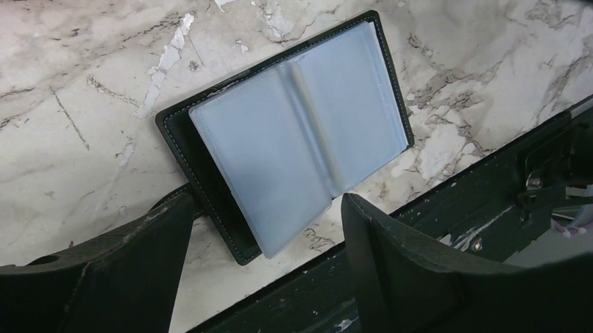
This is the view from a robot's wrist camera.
The black card holder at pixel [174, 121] — how far ahead of the fingertips along the approach axis?
(a) 2.3 centimeters
(b) 3.9 centimeters
(b) 3.9 centimeters
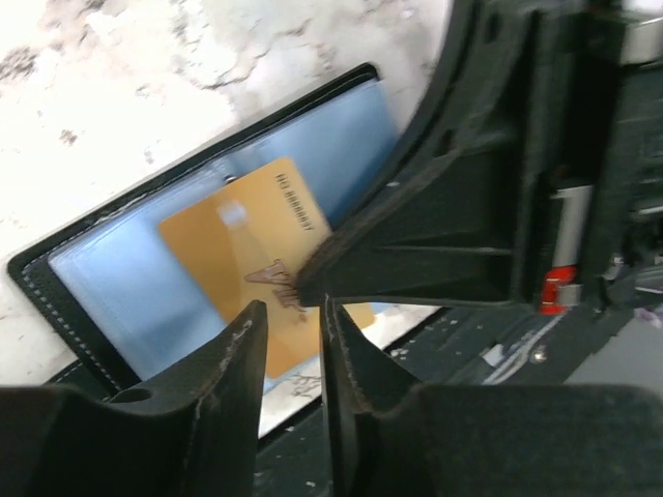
The gold card — how far ahead of the fingertips along the approach axis?
(a) 1.9 centimeters
(b) 3.2 centimeters
(c) 1.1 centimeters
(d) 5.6 centimeters
(b) 3.2 centimeters
